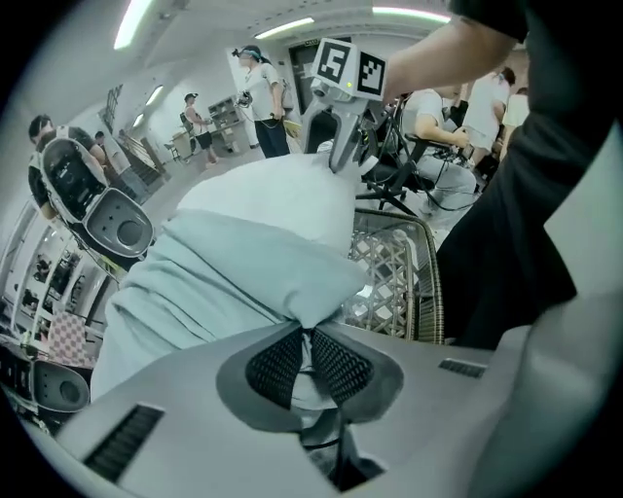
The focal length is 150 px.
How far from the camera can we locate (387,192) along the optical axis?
1.088m

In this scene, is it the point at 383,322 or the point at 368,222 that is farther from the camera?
the point at 368,222

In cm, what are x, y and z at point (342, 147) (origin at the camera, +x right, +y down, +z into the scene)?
(5.1, -15.3, 19.1)

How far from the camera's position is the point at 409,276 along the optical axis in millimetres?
241

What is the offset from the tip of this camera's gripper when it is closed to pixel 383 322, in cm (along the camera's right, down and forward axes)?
(11.2, 6.4, 9.6)

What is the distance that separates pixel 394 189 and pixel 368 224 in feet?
2.400

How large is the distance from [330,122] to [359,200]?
4.003 feet

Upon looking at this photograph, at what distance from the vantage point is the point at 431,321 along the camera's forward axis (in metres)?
0.184

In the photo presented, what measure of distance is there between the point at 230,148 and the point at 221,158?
313 millimetres

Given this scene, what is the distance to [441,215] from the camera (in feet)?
3.055

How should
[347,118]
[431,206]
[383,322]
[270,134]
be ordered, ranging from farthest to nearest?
[270,134] → [431,206] → [383,322] → [347,118]

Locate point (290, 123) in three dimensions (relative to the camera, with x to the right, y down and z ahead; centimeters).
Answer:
(-12.5, -92.0, 86.7)

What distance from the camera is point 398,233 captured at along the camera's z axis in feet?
0.959

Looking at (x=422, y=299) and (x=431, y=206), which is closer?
(x=422, y=299)

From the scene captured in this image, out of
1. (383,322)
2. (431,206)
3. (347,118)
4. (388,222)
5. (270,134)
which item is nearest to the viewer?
(347,118)

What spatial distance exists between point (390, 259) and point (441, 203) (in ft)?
3.688

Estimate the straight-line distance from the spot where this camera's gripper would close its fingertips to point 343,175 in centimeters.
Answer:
20.9

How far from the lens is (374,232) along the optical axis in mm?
308

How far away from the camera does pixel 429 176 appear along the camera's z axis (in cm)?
72.3

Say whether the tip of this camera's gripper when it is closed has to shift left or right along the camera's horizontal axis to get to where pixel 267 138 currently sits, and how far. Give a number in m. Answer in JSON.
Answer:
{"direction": "left", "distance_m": 0.488}

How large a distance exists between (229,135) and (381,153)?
10.752 feet

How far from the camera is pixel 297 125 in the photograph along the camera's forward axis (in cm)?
86.5

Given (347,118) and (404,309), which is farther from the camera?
(404,309)

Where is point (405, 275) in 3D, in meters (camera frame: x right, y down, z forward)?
(0.183, 0.050, 0.244)

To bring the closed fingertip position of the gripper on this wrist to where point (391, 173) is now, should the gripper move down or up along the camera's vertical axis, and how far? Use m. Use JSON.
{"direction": "up", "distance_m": 0.543}

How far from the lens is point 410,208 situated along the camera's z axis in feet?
3.911

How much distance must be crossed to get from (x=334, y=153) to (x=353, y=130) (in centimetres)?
4.4
